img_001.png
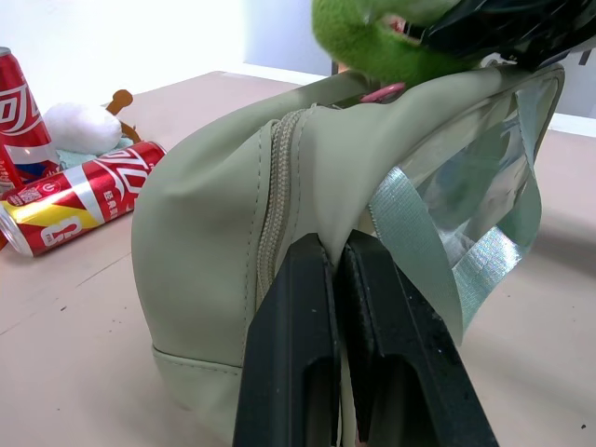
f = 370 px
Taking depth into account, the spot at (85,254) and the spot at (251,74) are 62.8 centimeters apart.
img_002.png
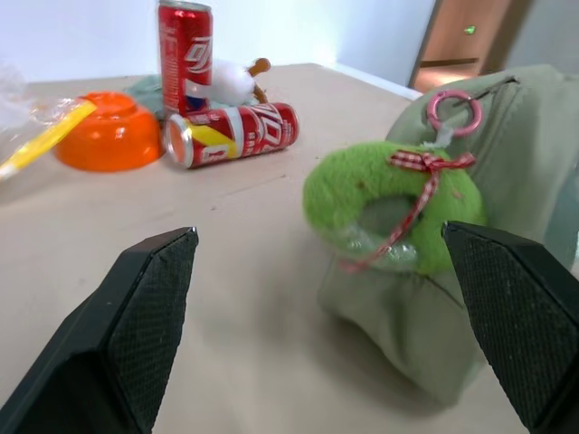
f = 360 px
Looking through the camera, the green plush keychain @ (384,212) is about 16.1 centimeters away.
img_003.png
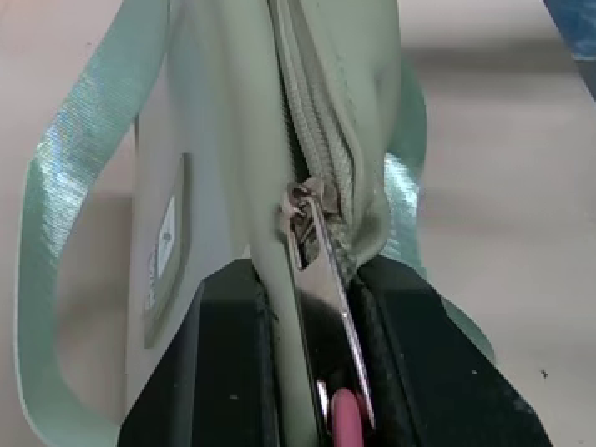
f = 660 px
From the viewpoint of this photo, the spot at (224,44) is 10.2 centimeters away.
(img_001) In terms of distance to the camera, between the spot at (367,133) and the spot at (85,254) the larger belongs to the spot at (85,254).
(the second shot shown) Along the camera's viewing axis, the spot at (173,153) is 36.5 centimeters out.
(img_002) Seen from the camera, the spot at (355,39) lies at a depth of 94.3 centimeters.
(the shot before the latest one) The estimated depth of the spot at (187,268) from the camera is 9.7 centimeters.
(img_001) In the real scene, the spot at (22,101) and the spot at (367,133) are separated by 33.5 centimeters, point to point.
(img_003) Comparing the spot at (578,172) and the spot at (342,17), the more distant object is the spot at (578,172).
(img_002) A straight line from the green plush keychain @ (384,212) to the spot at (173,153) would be 26.8 centimeters long.
